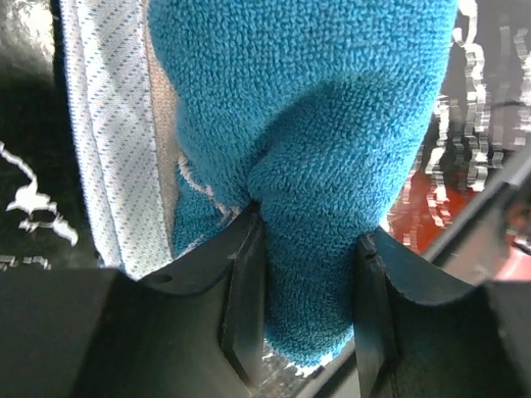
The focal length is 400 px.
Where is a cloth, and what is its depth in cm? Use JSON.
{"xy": [303, 22], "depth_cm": 9.1}
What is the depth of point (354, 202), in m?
0.104
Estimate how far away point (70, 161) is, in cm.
13.0
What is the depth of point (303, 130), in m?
0.101
